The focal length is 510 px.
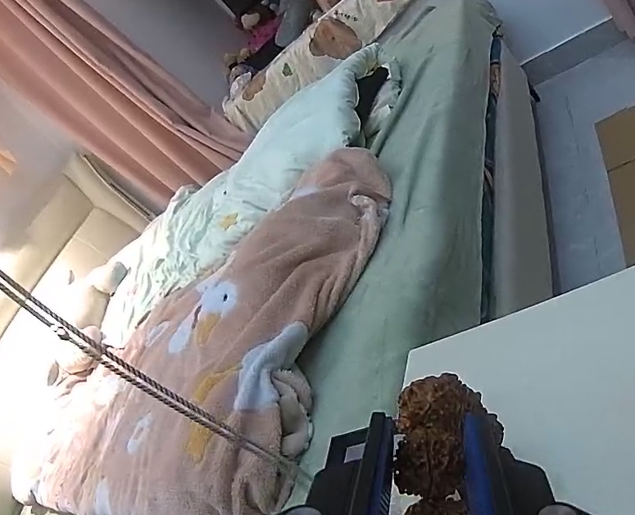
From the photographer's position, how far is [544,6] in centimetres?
144.6

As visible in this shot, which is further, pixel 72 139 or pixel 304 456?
pixel 72 139

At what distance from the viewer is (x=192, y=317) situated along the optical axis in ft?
2.38

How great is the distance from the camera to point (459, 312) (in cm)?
55.3

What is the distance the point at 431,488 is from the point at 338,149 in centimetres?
73.3

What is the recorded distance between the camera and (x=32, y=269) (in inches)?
84.80

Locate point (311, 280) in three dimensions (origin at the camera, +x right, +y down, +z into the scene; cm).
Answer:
(-0.7, 2.9, 63.7)

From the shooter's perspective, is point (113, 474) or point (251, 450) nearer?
point (251, 450)

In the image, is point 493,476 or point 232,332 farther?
point 232,332

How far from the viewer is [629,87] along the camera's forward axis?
1210mm

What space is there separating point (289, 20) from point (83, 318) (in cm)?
164.9

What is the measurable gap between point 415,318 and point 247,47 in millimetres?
2292

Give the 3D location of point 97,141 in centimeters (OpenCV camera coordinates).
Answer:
(-113.1, -58.5, 232.7)

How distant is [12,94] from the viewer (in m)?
2.33

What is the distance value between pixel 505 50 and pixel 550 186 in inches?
19.99

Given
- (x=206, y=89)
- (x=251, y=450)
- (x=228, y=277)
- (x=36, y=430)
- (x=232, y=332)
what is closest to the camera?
(x=251, y=450)

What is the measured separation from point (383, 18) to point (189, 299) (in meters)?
1.23

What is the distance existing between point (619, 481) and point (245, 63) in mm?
2520

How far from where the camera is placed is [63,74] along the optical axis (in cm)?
205.7

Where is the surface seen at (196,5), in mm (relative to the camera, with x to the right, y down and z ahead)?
(-722, -1368, 2470)

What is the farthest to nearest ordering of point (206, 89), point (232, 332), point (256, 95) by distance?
point (206, 89)
point (256, 95)
point (232, 332)

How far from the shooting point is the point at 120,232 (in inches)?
101.69

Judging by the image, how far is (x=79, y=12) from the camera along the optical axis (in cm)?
186.8
